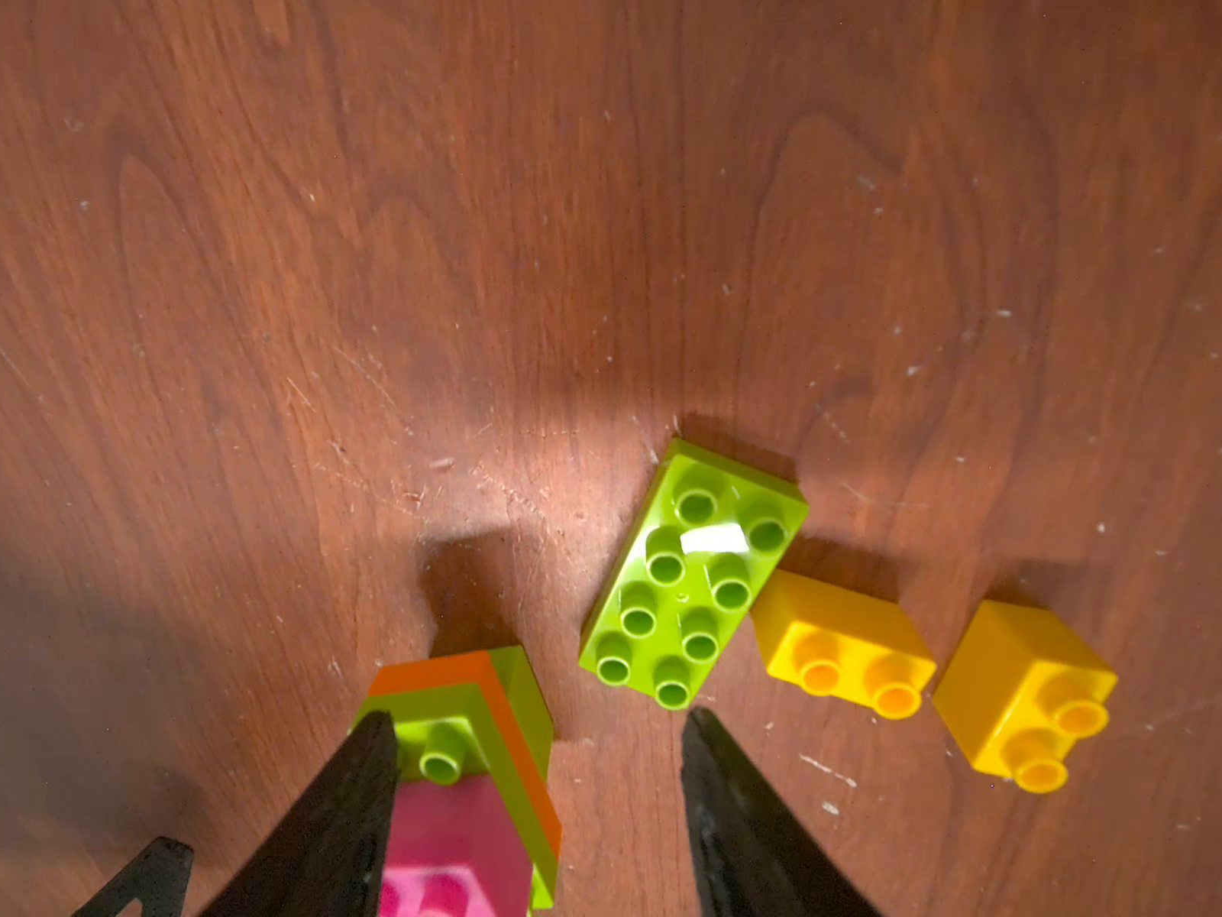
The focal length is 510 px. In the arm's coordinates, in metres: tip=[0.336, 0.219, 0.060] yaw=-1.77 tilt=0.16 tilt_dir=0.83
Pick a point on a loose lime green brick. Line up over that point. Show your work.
Loose lime green brick: at (694, 571)
Going straight down, the gripper lands at: (575, 581)
Gap right in the picture ≈ 0.029 m
Gap up in the picture ≈ 0.014 m
Picture right, in the arm's axes = (cos(yaw), sin(yaw)) = (cos(-1.77), sin(-1.77)) = (-0.198, -0.980)
Picture up, in the arm's axes = (-sin(yaw), cos(yaw)) = (0.980, -0.198)
Move = gap right · picture right + gap up · picture up = 0.029 · (-0.198, -0.980) + 0.014 · (0.980, -0.198) = (0.008, -0.031) m
Goal = tip + move = (0.336, 0.219) + (0.008, -0.031) = (0.344, 0.188) m
Distance to move = √(0.008² + (-0.031)²) = 0.032 m
Lined up already (within 0.02 m)? 0.032 ≥ 0.02, so no
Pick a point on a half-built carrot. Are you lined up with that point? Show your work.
Half-built carrot: at (460, 698)
Going straight down, the gripper lands at: (575, 581)
Gap right in the picture ≈ -0.023 m
Gap up in the picture ≈ -0.012 m
Picture right, in the arm's axes = (cos(yaw), sin(yaw)) = (cos(-1.77), sin(-1.77)) = (-0.198, -0.980)
Picture up, in the arm's axes = (-sin(yaw), cos(yaw)) = (0.980, -0.198)
Move = gap right · picture right + gap up · picture up = -0.023 · (-0.198, -0.980) + (-0.012) · (0.980, -0.198) = (-0.007, 0.025) m
Goal = tip + move = (0.336, 0.219) + (-0.007, 0.025) = (0.329, 0.244) m
Distance to move = √((-0.007)² + 0.025²) = 0.026 m
Lined up (within 0.02 m)? 0.026 ≥ 0.02, so no
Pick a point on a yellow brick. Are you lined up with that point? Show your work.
Yellow brick: at (845, 643)
Going straight down, the gripper lands at: (575, 581)
Gap right in the picture ≈ 0.061 m
Gap up in the picture ≈ 0.004 m
Picture right, in the arm's axes = (cos(yaw), sin(yaw)) = (cos(-1.77), sin(-1.77)) = (-0.198, -0.980)
Picture up, in the arm's axes = (-sin(yaw), cos(yaw)) = (0.980, -0.198)
Move = gap right · picture right + gap up · picture up = 0.061 · (-0.198, -0.980) + 0.004 · (0.980, -0.198) = (-0.008, -0.061) m
Goal = tip + move = (0.336, 0.219) + (-0.008, -0.061) = (0.328, 0.158) m
Distance to move = √((-0.008)² + (-0.061)²) = 0.062 m
Lined up (within 0.02 m)? 0.062 ≥ 0.02, so no
